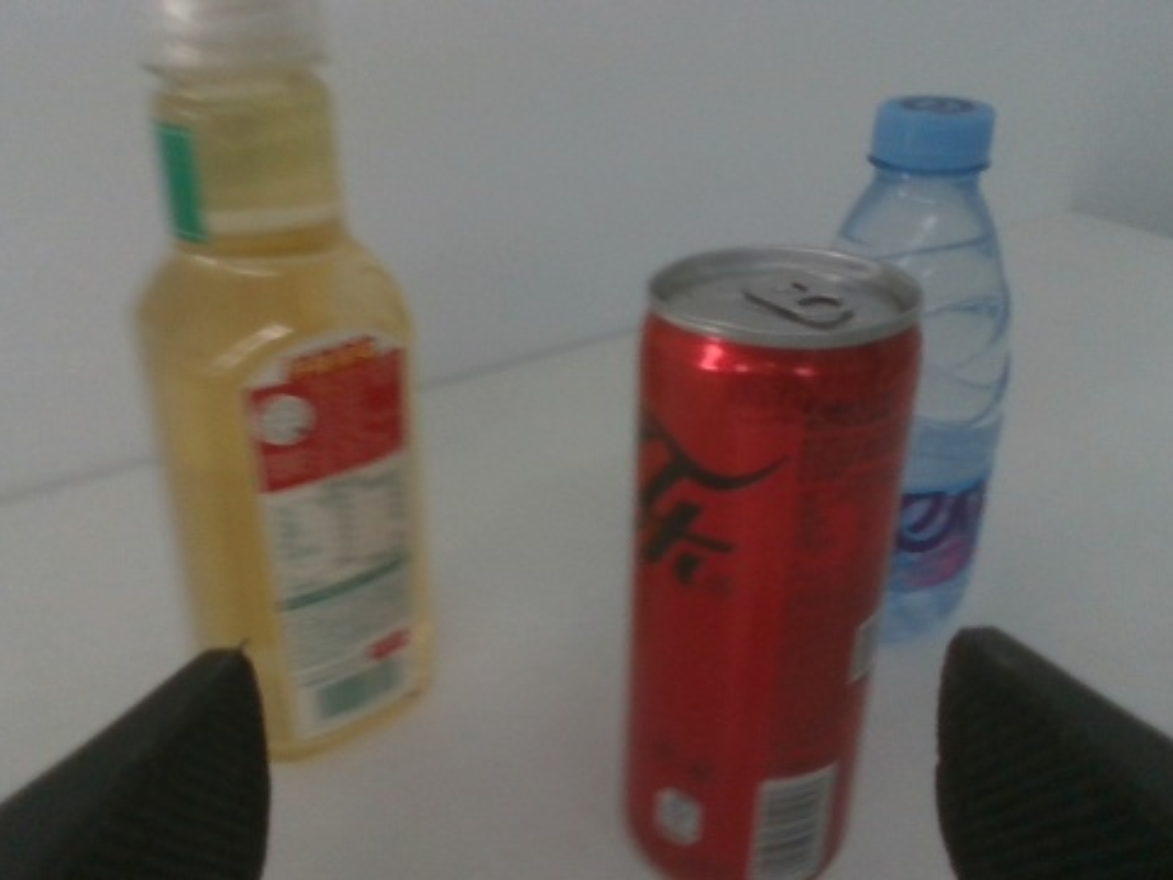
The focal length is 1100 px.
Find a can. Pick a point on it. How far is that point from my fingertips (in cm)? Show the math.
Where the fingertips would meet: pixel (606, 712), depth ≈ 11.9 cm
Can: pixel (771, 561), depth ≈ 21.5 cm
Ahead = object depth − fingertip depth = 21.5 − 11.9 = 9.6 cm
Right of the fingertips ≈ 3.5 cm
Down from the fingertips ≈ -0.6 cm
Straight-line distance = √(ahead² + right² + down²) = √(9.6² + 3.5² + (-0.6)²) = 10.2 cm
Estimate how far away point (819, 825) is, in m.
0.26
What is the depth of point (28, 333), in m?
0.43
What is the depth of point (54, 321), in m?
0.43
